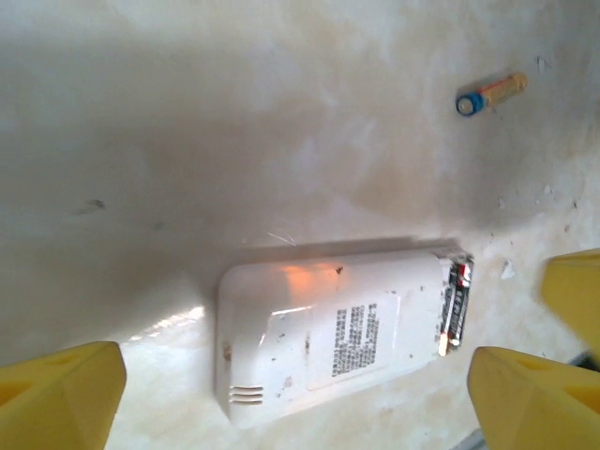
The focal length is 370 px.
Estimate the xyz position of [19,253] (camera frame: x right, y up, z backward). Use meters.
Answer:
(-0.070, -0.007, -0.093)

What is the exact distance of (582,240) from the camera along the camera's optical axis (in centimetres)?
26.1

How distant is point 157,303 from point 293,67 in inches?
3.48

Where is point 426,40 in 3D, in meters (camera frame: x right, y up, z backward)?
(0.055, 0.078, -0.152)

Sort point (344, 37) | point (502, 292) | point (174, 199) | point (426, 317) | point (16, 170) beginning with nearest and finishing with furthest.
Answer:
point (16, 170)
point (174, 199)
point (344, 37)
point (426, 317)
point (502, 292)

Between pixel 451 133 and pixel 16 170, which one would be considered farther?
pixel 451 133

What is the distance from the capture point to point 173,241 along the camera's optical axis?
113 millimetres

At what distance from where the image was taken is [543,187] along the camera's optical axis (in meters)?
0.22

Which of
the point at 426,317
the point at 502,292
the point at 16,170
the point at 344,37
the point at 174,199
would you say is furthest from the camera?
the point at 502,292

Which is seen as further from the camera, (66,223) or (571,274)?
(571,274)

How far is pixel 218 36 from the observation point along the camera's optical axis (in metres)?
0.11

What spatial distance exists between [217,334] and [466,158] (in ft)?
0.46

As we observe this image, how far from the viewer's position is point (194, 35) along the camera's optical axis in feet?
0.35

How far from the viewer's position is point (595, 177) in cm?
25.5

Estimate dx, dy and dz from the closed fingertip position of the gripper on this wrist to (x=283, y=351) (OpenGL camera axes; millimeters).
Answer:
(-4, -5, -25)

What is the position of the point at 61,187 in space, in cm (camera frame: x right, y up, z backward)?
(-6.1, 1.1, -9.5)

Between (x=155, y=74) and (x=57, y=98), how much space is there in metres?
0.03

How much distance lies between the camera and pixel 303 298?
4.73 inches

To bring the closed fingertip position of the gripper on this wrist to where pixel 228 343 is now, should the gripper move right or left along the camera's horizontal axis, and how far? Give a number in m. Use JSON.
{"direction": "left", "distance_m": 0.021}

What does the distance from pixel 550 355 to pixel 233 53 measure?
296mm

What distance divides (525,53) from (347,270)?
0.16 m

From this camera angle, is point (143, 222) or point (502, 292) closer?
point (143, 222)

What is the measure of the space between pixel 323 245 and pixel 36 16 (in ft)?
0.35

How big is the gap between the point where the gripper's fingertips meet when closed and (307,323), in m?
0.03

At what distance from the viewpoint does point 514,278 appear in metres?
0.22

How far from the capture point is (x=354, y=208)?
0.15 meters

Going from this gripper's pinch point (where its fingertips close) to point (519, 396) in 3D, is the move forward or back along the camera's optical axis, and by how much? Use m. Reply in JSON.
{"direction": "back", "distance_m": 0.019}
